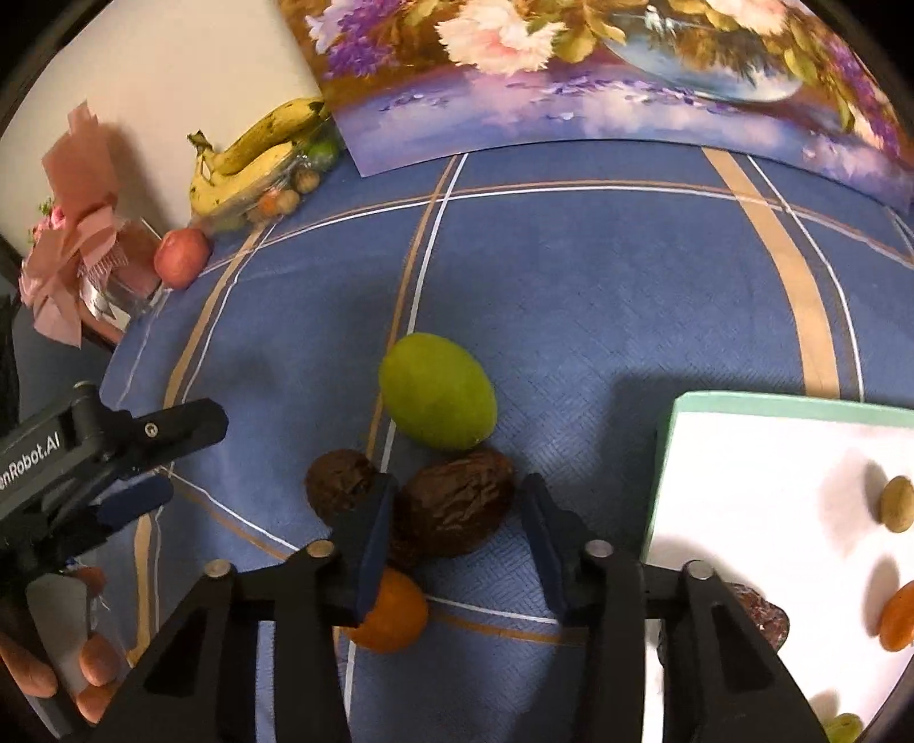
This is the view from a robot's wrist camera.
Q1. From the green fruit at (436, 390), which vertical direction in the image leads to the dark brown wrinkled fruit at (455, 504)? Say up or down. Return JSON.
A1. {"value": "down"}

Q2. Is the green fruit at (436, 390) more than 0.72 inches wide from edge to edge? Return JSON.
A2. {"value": true}

